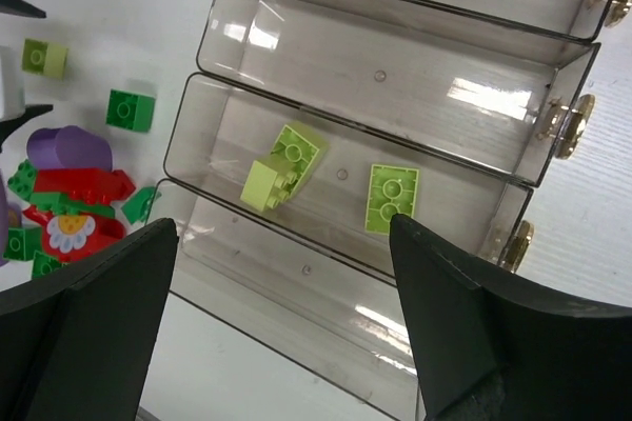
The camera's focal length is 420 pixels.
To drag a selection box from the center of the green brick near [130, 109] to the center of the lime-green studded brick near [392, 195] in top-origin pixel coordinates, would the y displacement be negative or positive? -> positive
If a push sent the purple round lego near [59, 147] sliding toward the lime-green studded brick near [392, 195], which direction would it head from the camera's viewpoint, right or left? -> right
Which way, left or right, should the robot turn its wrist to bring the purple round lego near [59, 147] to the middle of the picture? -> left
Which has fewer pixel columns between it and the image's right edge: the green brick near [130, 109] or the lime-green studded brick near [392, 195]? -> the lime-green studded brick
Turning the picture 90 degrees anticlockwise into portrait, which half would hold the green brick near [130, 109], the bottom or top? -> bottom
